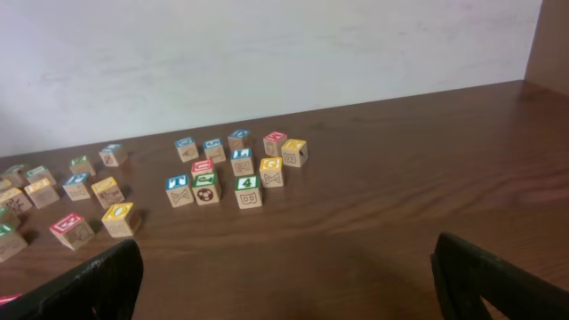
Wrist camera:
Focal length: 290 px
Along the approach vector, what's the offset from the TCP to the cube at (72, 230) (inches)?
7.9 inches
Is the cube at (72, 230) to the gripper's left or to its right?
left
How far apart are the fingertips and the block at (105, 188) (inches)?
15.7 inches
